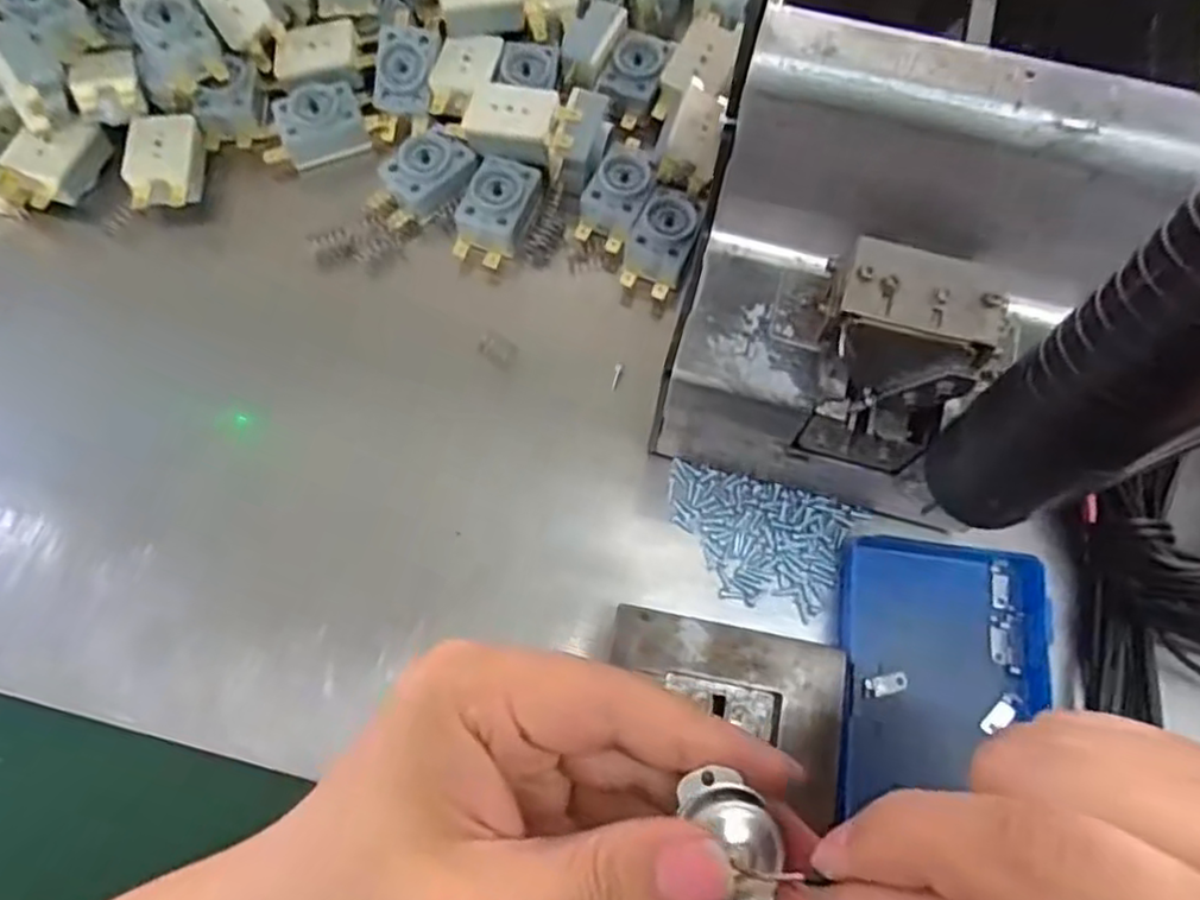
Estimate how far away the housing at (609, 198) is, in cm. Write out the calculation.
Edges: (632, 148), (583, 242)
Real size ≈ 4.6 cm
Size in the image = √((632 - 583)² + (242 - 148)²) = 106 px
Focal length ≈ 770 px
Depth = focal length × real size / size in the image = 770 × 4.6 / 106 = 33.4 cm
